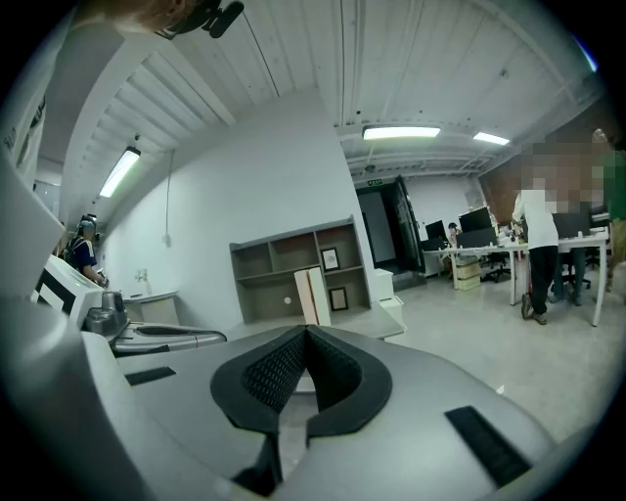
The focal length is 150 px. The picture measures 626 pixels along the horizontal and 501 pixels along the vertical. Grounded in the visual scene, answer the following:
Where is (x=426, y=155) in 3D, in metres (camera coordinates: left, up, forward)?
(-2.415, 2.039, 2.309)

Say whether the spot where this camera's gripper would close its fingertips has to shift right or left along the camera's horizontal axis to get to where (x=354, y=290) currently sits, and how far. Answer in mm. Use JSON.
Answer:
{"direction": "right", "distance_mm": 305}

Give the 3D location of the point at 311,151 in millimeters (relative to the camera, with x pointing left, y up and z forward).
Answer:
(0, 814, 1058)

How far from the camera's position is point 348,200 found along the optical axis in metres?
1.013

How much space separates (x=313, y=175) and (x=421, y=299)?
2.603 metres

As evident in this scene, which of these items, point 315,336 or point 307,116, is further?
point 307,116

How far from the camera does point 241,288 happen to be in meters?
1.015

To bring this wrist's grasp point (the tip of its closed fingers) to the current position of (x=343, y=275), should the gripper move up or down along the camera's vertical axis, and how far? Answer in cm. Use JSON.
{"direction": "down", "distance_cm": 10.7}

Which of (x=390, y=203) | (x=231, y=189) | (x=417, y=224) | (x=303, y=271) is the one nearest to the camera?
(x=303, y=271)

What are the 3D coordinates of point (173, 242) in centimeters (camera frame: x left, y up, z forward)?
(144.4, 10.8, 122.4)

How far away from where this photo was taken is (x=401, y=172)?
3.005m

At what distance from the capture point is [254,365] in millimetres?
57

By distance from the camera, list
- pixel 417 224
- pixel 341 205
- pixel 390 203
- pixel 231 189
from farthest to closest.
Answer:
pixel 390 203 > pixel 417 224 > pixel 231 189 > pixel 341 205

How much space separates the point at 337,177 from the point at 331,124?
0.551 m

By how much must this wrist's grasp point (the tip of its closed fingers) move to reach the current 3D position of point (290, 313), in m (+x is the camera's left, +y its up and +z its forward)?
(0.145, -0.401, 0.942)

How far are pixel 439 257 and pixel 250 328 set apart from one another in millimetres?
4031

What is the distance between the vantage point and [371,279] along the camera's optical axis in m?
0.971

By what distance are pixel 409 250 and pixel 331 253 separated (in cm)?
306.9

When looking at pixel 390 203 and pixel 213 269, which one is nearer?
pixel 213 269

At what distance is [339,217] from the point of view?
1014 millimetres

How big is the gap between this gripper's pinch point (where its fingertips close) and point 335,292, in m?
0.934

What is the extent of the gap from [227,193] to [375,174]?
3.199 meters

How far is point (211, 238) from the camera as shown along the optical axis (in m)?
1.149

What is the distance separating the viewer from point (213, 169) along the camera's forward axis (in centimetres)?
118.4

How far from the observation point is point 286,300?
105.6 centimetres

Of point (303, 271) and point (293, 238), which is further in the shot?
point (293, 238)

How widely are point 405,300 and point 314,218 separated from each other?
7.871 ft
